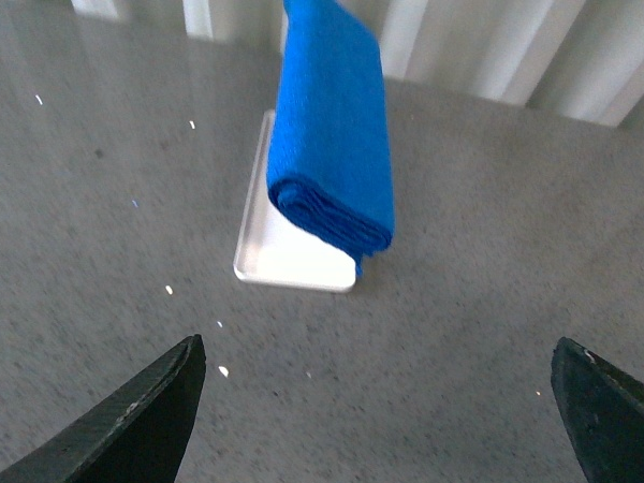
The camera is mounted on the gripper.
How far is it, along the gripper's heading, from the fingertips to the towel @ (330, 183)? Use inches. Tell me briefly.
Answer:
Around 7.2 in forward.
need to line the fingers up with the white tray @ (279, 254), which way, left or right? Answer in a sentence.
Answer:
The answer is left.
What lateral correction lines the TCP up with the towel? Use inches. Tell me briefly.
Answer:
0.5 in left, approximately.
